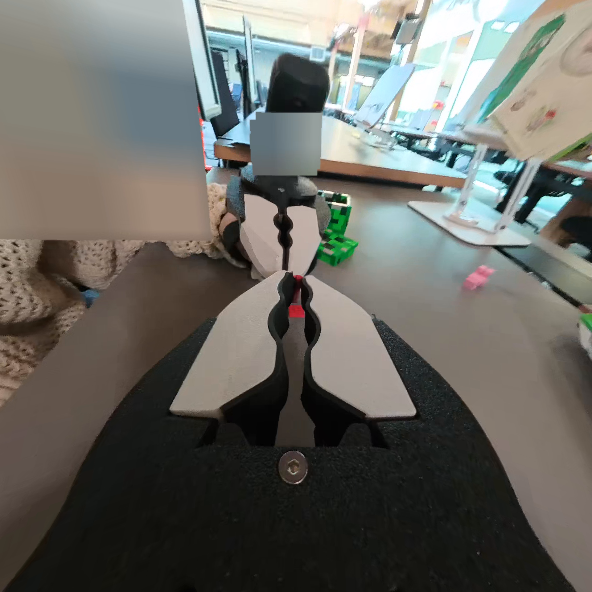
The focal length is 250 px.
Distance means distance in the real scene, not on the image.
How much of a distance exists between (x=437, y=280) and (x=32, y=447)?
0.425 metres

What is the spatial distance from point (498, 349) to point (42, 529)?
14.35 inches

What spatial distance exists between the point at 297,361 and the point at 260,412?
0.149 m

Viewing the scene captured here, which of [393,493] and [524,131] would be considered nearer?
[393,493]

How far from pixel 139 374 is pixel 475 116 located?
74.0 cm

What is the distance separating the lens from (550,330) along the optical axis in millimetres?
293

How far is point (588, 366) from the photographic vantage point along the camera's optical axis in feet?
0.832

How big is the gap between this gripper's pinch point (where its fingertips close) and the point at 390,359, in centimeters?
7.7

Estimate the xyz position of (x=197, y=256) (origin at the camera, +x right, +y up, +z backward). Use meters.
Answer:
(-0.130, 0.052, -0.326)

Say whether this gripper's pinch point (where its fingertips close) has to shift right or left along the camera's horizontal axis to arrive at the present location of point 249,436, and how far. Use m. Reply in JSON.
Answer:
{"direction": "left", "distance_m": 0.031}

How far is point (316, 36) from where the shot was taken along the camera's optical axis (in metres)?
4.944

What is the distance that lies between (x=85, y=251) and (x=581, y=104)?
658 mm

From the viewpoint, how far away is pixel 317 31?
4.915 metres

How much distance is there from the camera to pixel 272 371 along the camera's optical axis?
0.240 ft

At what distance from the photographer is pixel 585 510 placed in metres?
0.154

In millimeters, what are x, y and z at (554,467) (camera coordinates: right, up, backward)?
(180, -119, -172)

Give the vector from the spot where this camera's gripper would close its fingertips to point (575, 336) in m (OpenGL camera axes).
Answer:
(0.325, -0.058, -0.146)

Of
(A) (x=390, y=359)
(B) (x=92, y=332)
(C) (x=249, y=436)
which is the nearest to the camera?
(A) (x=390, y=359)

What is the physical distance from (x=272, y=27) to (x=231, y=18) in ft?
2.622

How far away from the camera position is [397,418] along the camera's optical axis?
0.205 feet

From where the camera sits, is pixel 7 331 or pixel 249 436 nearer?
pixel 249 436

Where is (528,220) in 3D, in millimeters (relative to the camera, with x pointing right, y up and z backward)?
(2483, 809, -2654)

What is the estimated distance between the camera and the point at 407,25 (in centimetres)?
311.7

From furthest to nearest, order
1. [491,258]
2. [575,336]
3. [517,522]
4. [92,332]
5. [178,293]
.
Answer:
[491,258], [575,336], [178,293], [92,332], [517,522]

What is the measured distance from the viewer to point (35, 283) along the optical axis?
0.235 meters

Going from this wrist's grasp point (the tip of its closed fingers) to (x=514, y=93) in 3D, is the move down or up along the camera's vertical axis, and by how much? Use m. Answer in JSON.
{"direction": "up", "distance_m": 0.305}

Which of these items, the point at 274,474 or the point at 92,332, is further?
the point at 92,332
